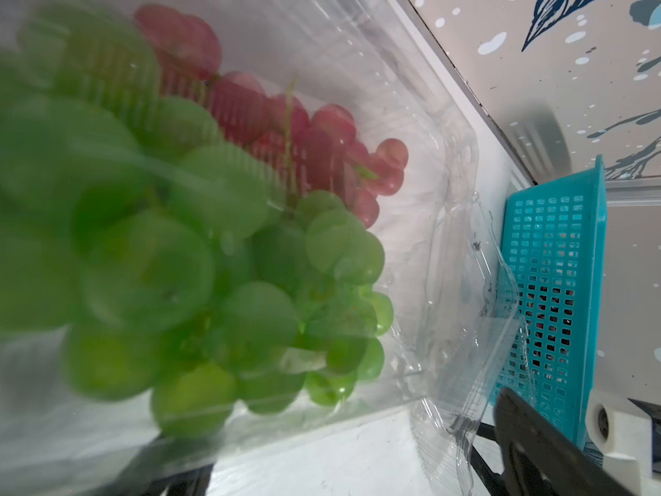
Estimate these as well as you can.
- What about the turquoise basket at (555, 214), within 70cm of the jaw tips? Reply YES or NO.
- YES
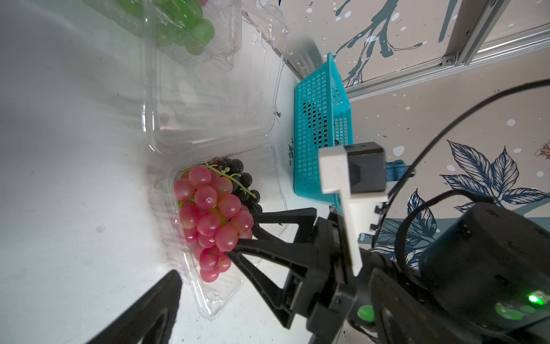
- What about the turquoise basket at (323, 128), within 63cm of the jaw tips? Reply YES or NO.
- YES
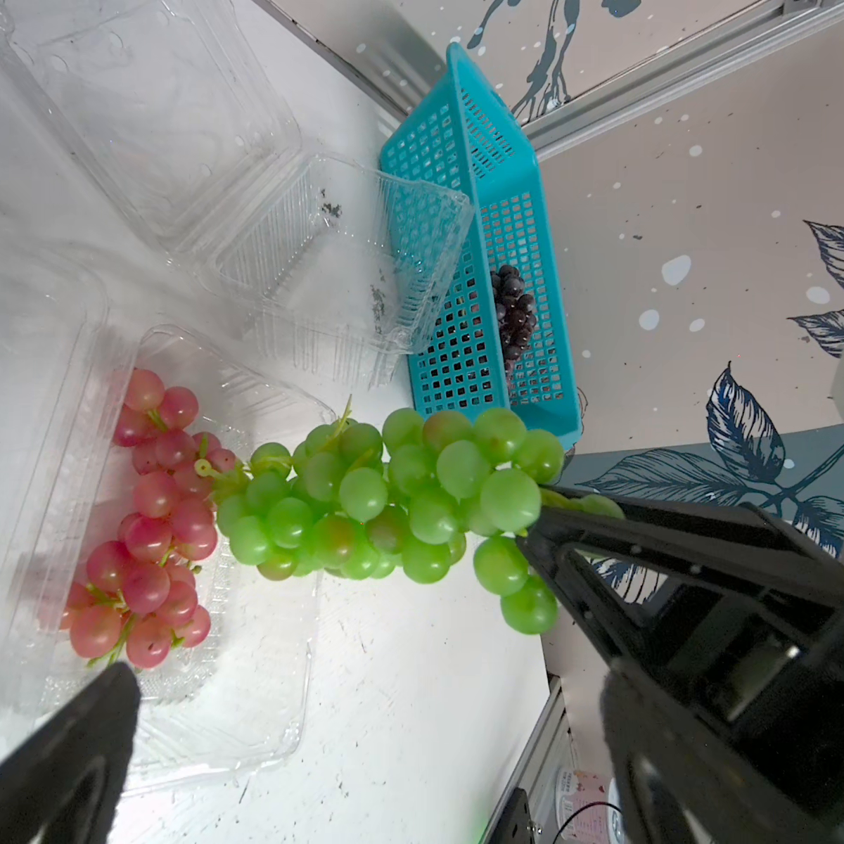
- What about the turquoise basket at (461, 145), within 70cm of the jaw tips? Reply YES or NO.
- YES
